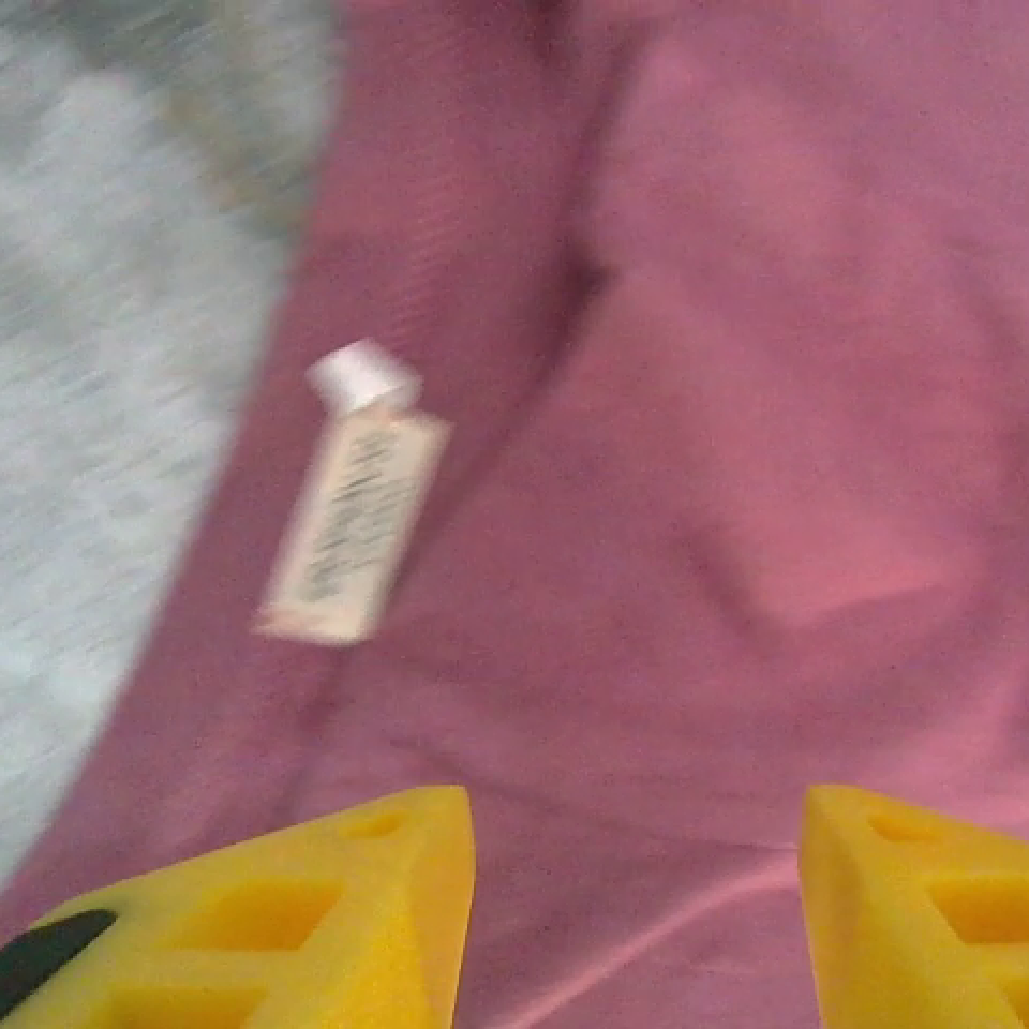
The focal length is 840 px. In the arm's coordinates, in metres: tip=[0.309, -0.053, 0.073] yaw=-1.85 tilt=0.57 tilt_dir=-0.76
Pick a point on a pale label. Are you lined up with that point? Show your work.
Pale label: pixel (352, 526)
Going straight down, the gripper lands at: (538, 726)
Gap right in the picture ≈ -0.032 m
Gap up in the picture ≈ 0.037 m
Picture right, in the arm's axes = (cos(yaw), sin(yaw)) = (cos(-1.85), sin(-1.85)) = (-0.276, -0.961)
Picture up, in the arm's axes = (-sin(yaw), cos(yaw)) = (0.961, -0.276)
Move = gap right × picture right + gap up × picture up = -0.032 × (-0.276, -0.961) + 0.037 × (0.961, -0.276) = (0.044, 0.021) m
Target = tip + move = (0.309, -0.053) + (0.044, 0.021) = (0.353, -0.032) m
Length of the move = √(0.044² + 0.021²) = 0.049 m
Lined up (within 0.02 m)? 0.049 ≥ 0.02, so no
